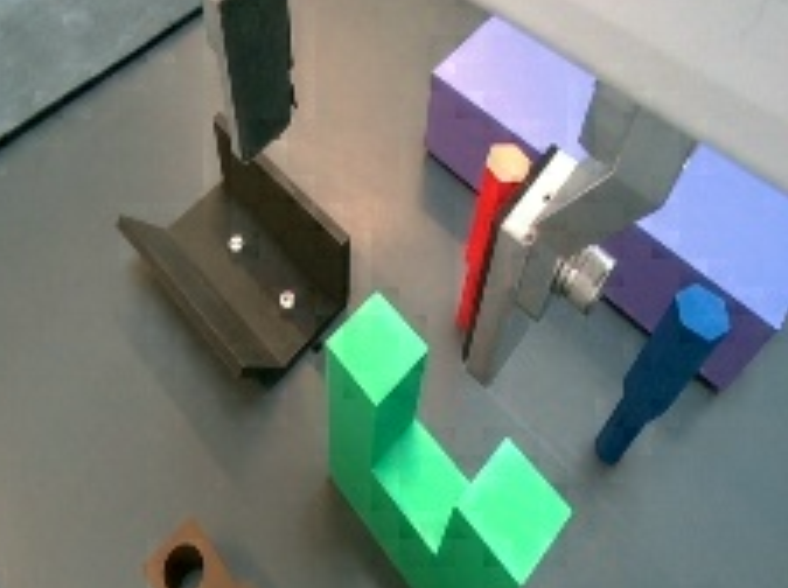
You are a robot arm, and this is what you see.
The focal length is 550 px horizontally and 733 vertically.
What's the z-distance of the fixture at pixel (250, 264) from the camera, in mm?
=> 365 millimetres
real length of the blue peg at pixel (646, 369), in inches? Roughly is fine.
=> 4 inches
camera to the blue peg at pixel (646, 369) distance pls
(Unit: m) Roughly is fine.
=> 0.26 metres
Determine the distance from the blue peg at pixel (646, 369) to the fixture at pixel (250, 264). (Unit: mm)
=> 235 millimetres
